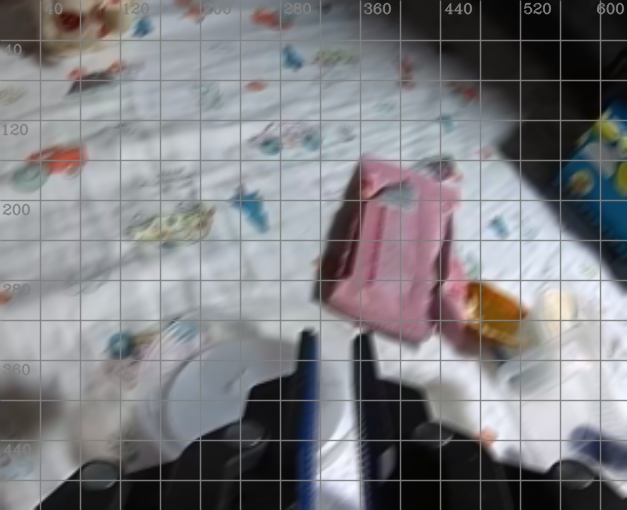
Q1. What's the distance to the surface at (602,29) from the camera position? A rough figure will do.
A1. The surface at (602,29) sits 51 cm from the camera.

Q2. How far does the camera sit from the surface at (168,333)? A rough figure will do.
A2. The estimated depth of the surface at (168,333) from the camera is 21 cm.

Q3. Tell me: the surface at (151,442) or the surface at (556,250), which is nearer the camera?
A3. Between the surface at (151,442) and the surface at (556,250), the one more in the foreground is the surface at (151,442).

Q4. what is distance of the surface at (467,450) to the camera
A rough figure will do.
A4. Seen from the camera, the surface at (467,450) lies at a depth of 7 cm.

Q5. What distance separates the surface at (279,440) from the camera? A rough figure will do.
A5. Measured from the camera, the surface at (279,440) is 8 cm away.

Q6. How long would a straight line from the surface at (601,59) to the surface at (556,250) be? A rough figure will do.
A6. The 3D distance between the surface at (601,59) and the surface at (556,250) comes to 39 cm.

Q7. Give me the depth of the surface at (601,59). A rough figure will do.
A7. The picture puts the surface at (601,59) at a depth of 53 cm.

